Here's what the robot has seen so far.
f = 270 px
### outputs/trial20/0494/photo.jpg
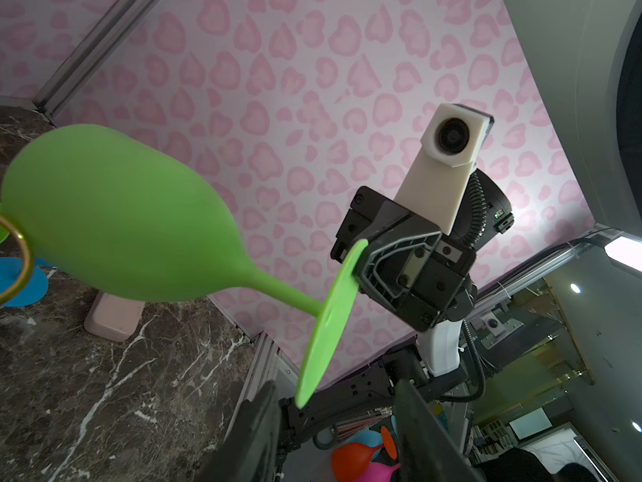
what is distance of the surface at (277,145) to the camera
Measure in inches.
About 26.3 in.
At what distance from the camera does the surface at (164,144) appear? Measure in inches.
About 26.8 in.
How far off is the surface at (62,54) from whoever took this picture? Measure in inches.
About 22.8 in.
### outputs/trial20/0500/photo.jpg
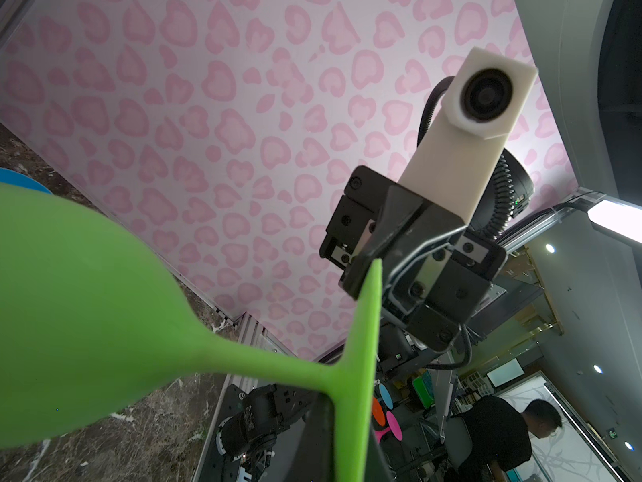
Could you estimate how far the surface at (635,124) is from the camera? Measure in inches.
About 60.8 in.
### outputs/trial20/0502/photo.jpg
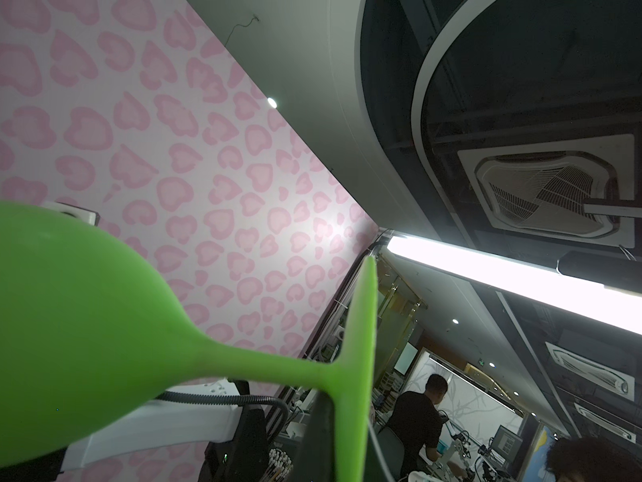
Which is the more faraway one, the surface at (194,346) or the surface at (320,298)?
The surface at (320,298).
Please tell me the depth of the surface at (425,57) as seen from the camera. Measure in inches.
About 62.9 in.
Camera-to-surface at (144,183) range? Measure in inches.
About 23.0 in.
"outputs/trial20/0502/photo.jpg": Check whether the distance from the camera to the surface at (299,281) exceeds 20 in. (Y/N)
Y.
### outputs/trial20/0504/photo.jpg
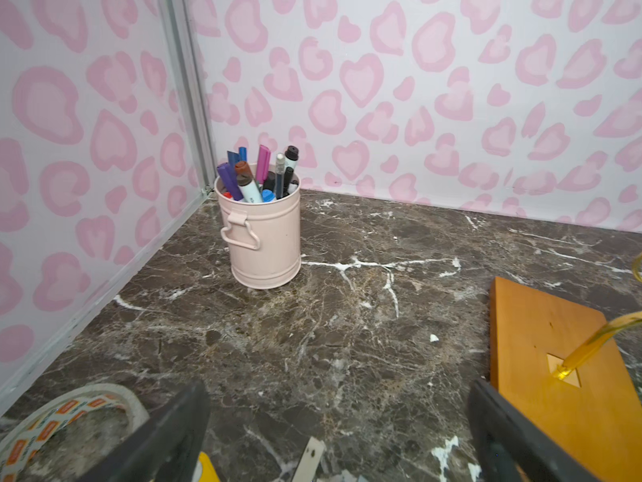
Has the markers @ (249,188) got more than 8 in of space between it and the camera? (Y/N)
Y.
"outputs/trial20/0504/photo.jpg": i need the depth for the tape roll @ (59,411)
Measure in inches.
About 8.6 in.
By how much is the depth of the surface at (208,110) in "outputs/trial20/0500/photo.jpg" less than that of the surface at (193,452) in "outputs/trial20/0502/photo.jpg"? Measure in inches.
5.4 in.
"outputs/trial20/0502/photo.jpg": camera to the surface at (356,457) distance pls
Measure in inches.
About 2.4 in.
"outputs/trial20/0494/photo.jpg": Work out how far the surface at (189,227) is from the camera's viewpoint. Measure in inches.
About 5.5 in.
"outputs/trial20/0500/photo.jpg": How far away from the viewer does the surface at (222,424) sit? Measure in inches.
About 21.0 in.
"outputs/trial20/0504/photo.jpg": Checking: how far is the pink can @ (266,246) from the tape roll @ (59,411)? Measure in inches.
About 7.9 in.
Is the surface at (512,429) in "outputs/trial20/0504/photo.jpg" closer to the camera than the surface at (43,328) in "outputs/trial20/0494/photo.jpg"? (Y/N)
Y.
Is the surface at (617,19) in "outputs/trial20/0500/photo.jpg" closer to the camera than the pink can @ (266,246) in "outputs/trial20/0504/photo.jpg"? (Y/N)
N.
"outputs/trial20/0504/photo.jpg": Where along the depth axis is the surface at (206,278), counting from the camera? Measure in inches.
About 13.8 in.
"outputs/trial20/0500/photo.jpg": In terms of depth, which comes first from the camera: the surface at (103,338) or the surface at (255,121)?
The surface at (103,338).
